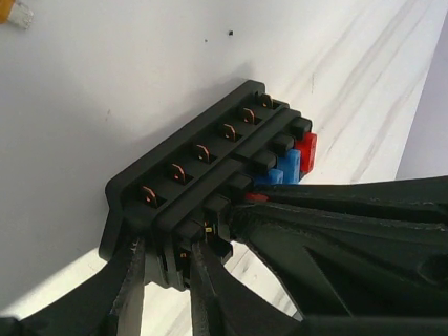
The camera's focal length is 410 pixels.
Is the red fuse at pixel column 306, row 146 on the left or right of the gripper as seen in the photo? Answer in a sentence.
The red fuse at pixel column 306, row 146 is positioned to the gripper's right.
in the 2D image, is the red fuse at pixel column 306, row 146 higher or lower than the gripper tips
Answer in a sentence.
The red fuse at pixel column 306, row 146 is higher in the 2D image.
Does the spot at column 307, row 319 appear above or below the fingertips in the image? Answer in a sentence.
The spot at column 307, row 319 appears below the fingertips in the image.
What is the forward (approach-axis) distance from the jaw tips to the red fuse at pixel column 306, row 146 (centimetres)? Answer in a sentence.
The along-axis distance from the fingertips to the red fuse at pixel column 306, row 146 works out to 4.9 centimetres.
